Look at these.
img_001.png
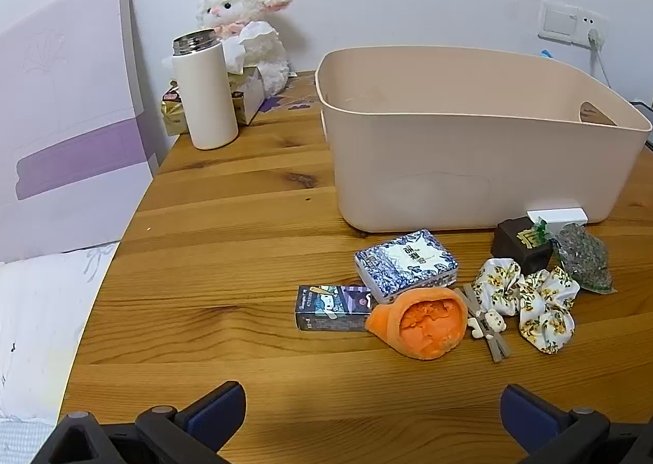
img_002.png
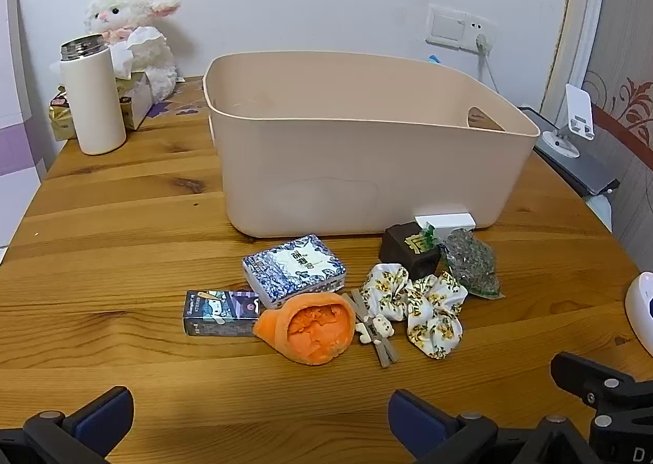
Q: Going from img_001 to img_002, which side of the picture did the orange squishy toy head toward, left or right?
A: left
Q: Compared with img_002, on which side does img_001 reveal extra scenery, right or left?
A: left
